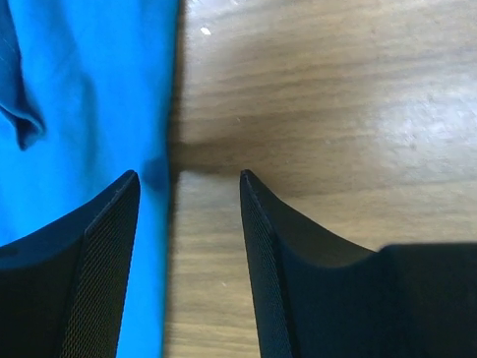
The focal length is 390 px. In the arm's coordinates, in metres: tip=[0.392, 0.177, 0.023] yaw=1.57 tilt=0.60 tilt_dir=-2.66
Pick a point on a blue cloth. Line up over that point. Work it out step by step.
Blue cloth: pixel (30, 1)
Where the gripper would land: (194, 170)
Offset right in the image ≈ -0.055 m
Offset up in the image ≈ 0.066 m
Image right, in the arm's axes = (cos(yaw), sin(yaw)) = (cos(1.57), sin(1.57)) = (0.001, 1.000)
Image up, in the arm's axes = (-sin(yaw), cos(yaw)) = (-1.000, 0.001)
Move = offset right × image right + offset up × image up = -0.055 × (0.001, 1.000) + 0.066 × (-1.000, 0.001) = (-0.066, -0.055) m
Target = tip + move = (0.392, 0.177) + (-0.066, -0.055) = (0.326, 0.122) m
Length of the move = √((-0.066)² + (-0.055)²) = 0.086 m
Lined up before moving (within 0.02 m)? 0.086 ≥ 0.02, so no
